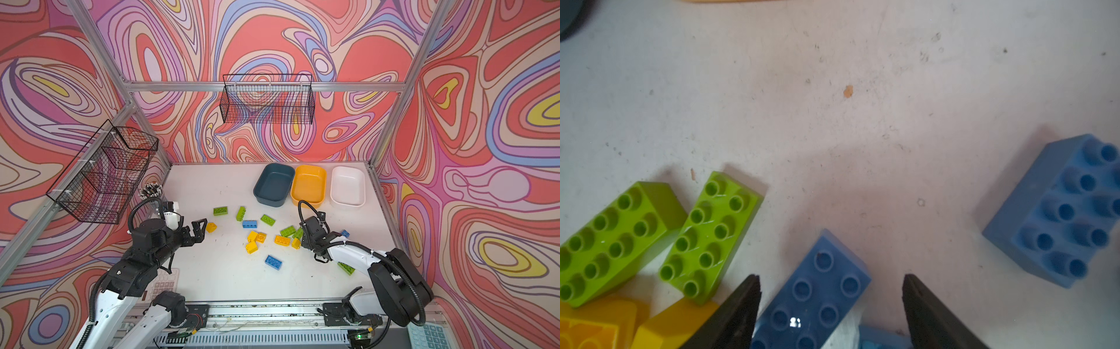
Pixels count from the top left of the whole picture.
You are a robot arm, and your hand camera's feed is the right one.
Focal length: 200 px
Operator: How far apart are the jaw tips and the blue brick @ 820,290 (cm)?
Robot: 0.4
